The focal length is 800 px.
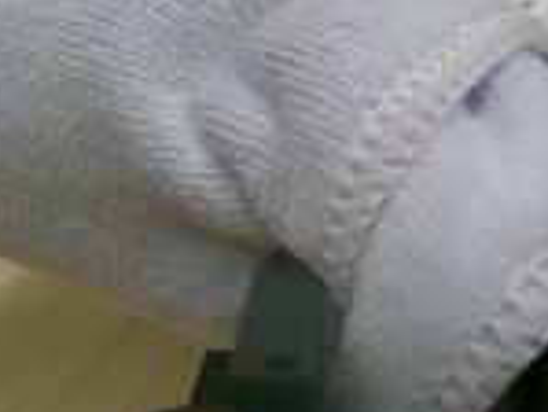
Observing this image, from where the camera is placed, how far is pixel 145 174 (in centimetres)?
9.7

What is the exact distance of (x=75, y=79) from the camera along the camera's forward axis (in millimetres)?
96

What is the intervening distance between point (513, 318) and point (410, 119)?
2.4cm

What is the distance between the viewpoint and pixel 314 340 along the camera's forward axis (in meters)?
0.079

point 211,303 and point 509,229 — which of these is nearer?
point 509,229

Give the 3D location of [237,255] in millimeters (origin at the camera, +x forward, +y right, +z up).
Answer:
(101, -4, -6)

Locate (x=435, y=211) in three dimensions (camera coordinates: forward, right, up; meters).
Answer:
(0.086, 0.018, -0.001)

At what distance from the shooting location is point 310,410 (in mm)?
73

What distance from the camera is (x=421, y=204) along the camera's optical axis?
8.6cm

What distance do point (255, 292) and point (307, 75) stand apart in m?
0.025

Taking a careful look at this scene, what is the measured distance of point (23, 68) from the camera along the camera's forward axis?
9.7 centimetres

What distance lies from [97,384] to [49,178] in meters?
0.165

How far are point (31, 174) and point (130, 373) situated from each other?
166 millimetres

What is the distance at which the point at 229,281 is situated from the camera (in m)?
0.102

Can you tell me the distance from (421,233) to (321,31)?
0.026 metres

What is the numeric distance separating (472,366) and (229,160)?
3.6 centimetres

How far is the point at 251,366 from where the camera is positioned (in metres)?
0.075

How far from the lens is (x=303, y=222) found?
91 mm

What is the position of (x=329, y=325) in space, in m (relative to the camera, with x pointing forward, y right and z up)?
(0.088, 0.006, -0.013)
